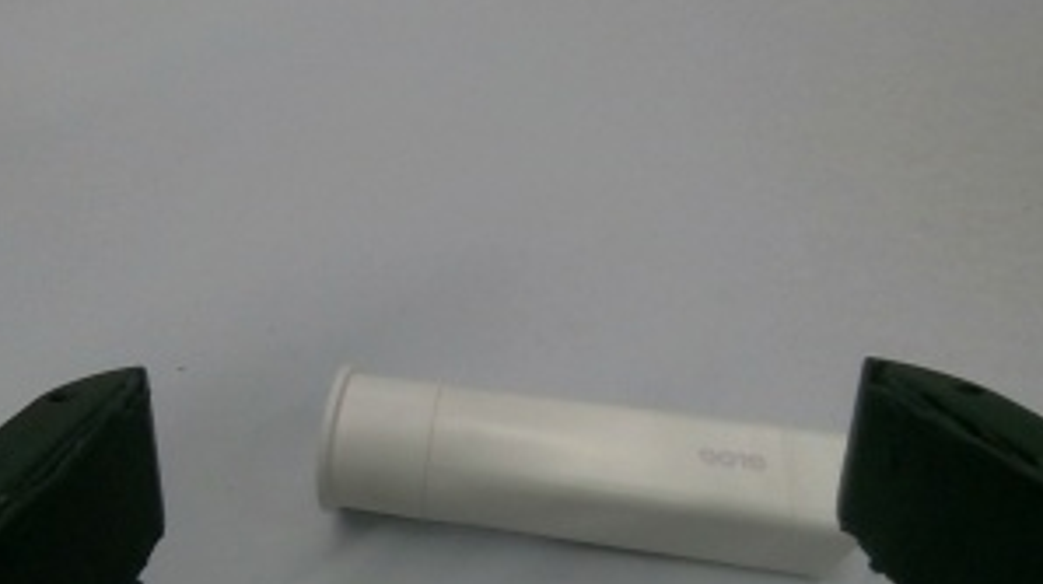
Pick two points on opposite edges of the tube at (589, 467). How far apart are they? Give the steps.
Real size ≈ 2.4 cm
Edges: (580, 539), (598, 404)
Size in the image = sqrt((598 - 580)^2 + (539 - 404)^2) = 136 px
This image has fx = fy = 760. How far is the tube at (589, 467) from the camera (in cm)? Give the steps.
Depth = focal length * real size / size in the image = 760 * 2.4 / 136 = 13.4 cm
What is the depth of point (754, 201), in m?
0.194
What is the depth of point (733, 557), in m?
0.132
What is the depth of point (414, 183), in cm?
20.4
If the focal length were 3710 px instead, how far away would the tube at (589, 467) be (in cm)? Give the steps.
Depth = focal length * real size / size in the image = 3710 * 2.4 / 136 = 65.5 cm
